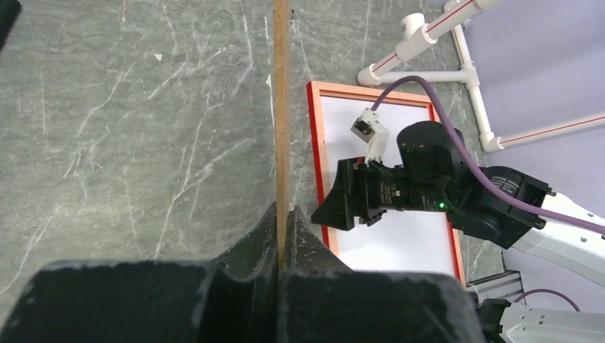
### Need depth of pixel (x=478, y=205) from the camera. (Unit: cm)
approximately 33.5cm

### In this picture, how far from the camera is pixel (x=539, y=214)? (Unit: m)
approximately 0.314m

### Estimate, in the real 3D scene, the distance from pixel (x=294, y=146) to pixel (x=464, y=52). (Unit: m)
approximately 0.571m

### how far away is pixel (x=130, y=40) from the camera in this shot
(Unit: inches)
approximately 17.5in

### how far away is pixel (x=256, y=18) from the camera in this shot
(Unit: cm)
approximately 54.9cm

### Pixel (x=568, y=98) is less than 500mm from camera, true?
nope

